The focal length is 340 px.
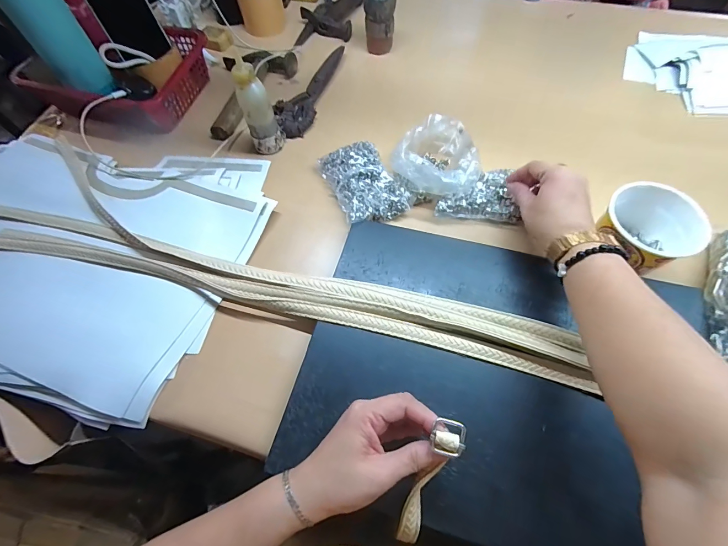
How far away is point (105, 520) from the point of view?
49.3 centimetres

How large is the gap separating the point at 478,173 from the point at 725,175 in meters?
0.353

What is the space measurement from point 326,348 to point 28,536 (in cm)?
51.0

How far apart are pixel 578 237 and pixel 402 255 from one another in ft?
0.603

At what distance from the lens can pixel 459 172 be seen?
42.7 centimetres

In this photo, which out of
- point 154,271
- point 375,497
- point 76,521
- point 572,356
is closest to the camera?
point 375,497

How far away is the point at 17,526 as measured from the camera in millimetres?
468

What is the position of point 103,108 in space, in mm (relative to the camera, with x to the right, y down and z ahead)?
(-373, -236, 487)

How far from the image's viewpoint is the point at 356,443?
268mm

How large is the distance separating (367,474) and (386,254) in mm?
240

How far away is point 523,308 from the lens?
0.379 meters

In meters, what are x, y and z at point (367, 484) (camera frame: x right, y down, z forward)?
(0.002, 0.161, 0.259)

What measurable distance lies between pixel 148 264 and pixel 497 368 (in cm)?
42.7

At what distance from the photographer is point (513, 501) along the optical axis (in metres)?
0.299

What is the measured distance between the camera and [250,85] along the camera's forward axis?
0.444m

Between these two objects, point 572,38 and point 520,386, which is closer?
point 520,386

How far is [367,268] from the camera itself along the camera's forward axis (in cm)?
41.3

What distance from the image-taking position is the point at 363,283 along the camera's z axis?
0.396m

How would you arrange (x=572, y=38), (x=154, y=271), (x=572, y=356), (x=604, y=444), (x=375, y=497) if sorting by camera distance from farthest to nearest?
(x=572, y=38) > (x=154, y=271) > (x=572, y=356) > (x=604, y=444) > (x=375, y=497)

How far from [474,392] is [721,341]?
25.7 centimetres

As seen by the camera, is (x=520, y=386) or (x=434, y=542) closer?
(x=520, y=386)

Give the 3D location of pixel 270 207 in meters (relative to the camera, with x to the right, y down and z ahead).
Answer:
(-0.127, -0.089, 0.461)

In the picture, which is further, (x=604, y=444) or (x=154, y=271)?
(x=154, y=271)
